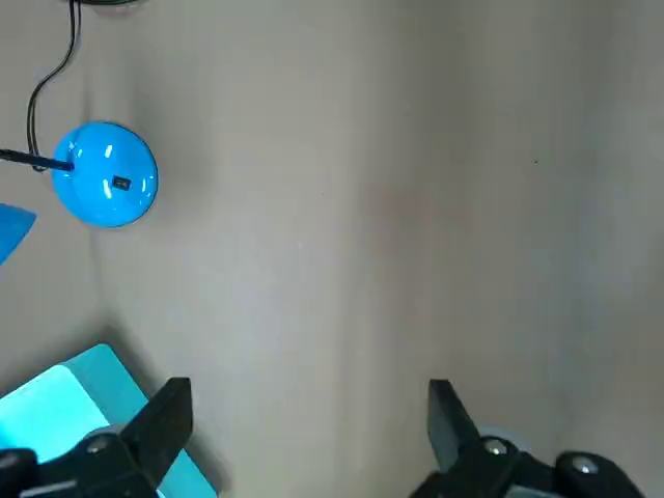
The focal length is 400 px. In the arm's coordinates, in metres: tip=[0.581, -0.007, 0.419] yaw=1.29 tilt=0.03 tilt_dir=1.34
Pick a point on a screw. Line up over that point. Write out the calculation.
Screw: pixel (582, 462)
Going straight down, the gripper lands at: (323, 253)
Offset right in the picture ~ 0.063 m
Offset up in the picture ~ 0.012 m (measured in the arm's xy plane; from this camera angle, the point appears below the landing spot)
Picture right, in the arm's axes = (cos(yaw), sin(yaw)) = (cos(1.29), sin(1.29)) = (0.277, 0.961)
Picture up, in the arm's axes = (-sin(yaw), cos(yaw)) = (-0.961, 0.277)
Move = offset right * picture right + offset up * picture up = 0.063 * (0.277, 0.961) + 0.012 * (-0.961, 0.277) = (0.006, 0.064) m
Goal = tip + move = (0.581, -0.007) + (0.006, 0.064) = (0.587, 0.057) m
Length of the move = sqrt(0.006**2 + 0.064**2) = 0.064 m
Already lined up (within 0.02 m)? 0.064 >= 0.02, so no
